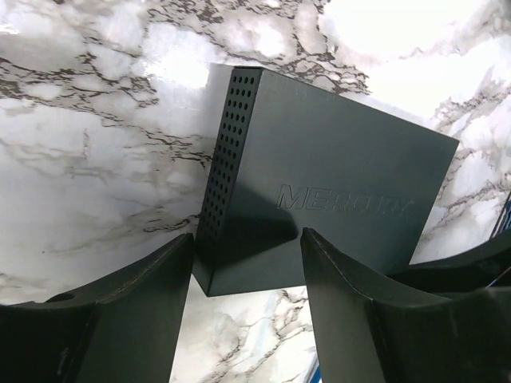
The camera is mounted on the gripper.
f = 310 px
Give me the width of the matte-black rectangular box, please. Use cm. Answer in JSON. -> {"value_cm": 9.8}
